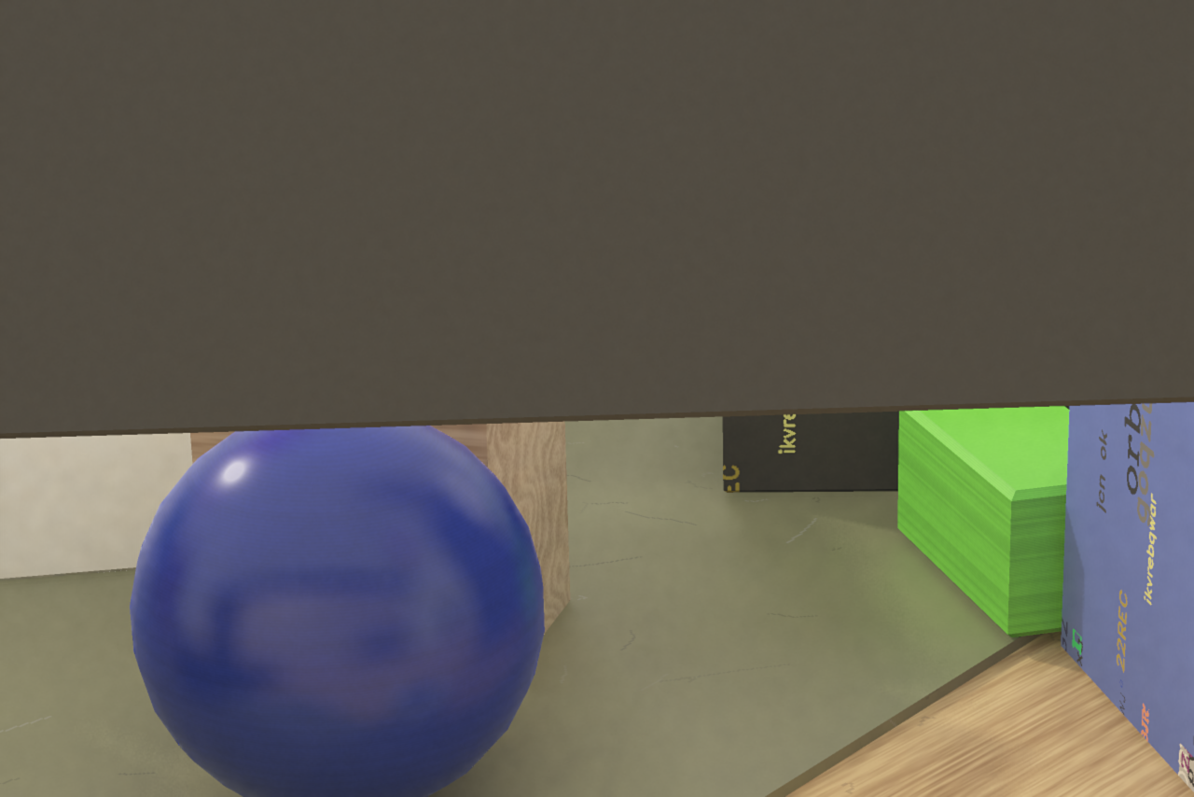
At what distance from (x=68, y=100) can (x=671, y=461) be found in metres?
0.310

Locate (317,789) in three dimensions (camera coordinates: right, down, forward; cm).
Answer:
(-4.3, 6.0, 39.0)

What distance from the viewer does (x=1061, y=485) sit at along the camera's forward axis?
1.538 ft

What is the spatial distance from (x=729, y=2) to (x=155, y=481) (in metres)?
0.267

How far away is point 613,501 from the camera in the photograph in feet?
1.806

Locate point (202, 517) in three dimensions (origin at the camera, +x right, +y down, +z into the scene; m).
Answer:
(-0.060, 0.018, 0.389)

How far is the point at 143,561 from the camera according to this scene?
1.308 feet

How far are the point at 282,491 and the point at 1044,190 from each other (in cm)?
14.6

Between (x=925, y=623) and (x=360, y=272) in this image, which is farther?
(x=925, y=623)

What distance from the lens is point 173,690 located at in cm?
39.0

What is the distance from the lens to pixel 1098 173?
28.2 cm

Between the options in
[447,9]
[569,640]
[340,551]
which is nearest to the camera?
[447,9]

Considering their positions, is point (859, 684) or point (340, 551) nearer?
point (340, 551)

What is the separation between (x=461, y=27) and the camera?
0.276 metres

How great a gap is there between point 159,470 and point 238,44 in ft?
0.814

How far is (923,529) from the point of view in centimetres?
51.2

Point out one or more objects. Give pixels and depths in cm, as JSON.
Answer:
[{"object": "ball", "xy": [338, 611], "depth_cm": 37.8}]

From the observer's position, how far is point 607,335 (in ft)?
0.942
